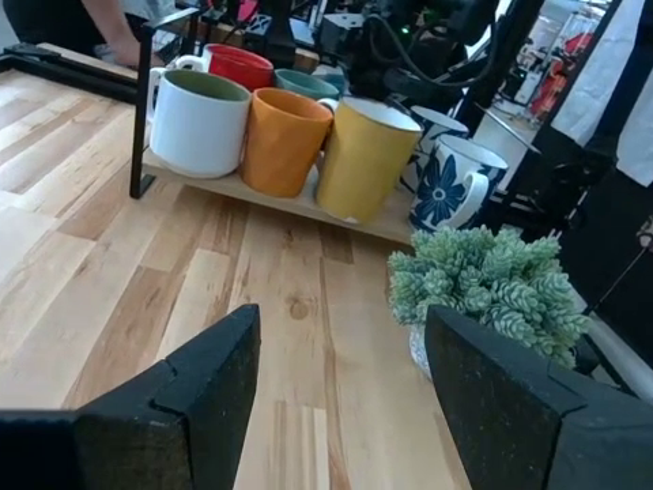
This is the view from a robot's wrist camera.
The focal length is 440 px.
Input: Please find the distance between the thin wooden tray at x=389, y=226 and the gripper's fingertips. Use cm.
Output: Around 43.1 centimeters to the thin wooden tray at x=389, y=226.
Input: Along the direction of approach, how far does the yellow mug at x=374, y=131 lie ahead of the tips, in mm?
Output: I'd say 367 millimeters.
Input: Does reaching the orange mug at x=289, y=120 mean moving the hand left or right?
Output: That's left.
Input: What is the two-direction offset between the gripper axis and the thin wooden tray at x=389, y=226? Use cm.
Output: To center the thin wooden tray at x=389, y=226 on the tool axis, the gripper moves 8.5 centimeters right and 10.0 centimeters down.
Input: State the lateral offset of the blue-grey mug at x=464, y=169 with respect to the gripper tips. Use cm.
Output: Approximately 15.6 centimeters right.
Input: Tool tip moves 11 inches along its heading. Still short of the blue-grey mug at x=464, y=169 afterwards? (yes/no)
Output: Yes
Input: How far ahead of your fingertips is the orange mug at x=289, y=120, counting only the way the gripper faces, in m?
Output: 0.362 meters in the pointing direction.
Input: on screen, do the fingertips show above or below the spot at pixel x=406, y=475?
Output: In the photo, the fingertips are above the spot at pixel x=406, y=475.
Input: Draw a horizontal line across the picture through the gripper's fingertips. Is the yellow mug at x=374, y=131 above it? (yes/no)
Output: Yes.
